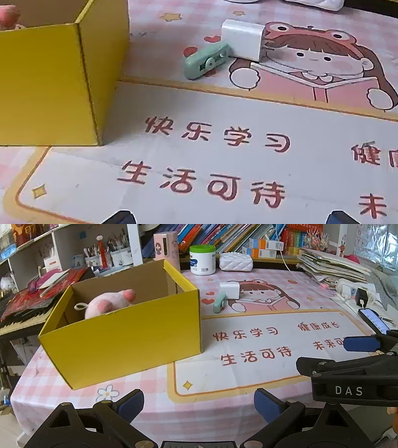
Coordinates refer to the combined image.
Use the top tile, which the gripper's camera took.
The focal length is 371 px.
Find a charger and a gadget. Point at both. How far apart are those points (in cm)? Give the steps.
Charger: pixel (244, 38), depth: about 45.0 cm
Gadget: pixel (207, 60), depth: about 42.3 cm
Difference in the image plane: about 5.5 cm
Depth difference = 45.0 - 42.3 = 2.7 cm
Straight-line distance = sqrt(difference in the image plane^2 + depth difference^2) = sqrt(5.5^2 + 2.7^2) = 6.1 cm
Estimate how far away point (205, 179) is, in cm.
30.7
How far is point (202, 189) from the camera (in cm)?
29.8
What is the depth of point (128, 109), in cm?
37.4
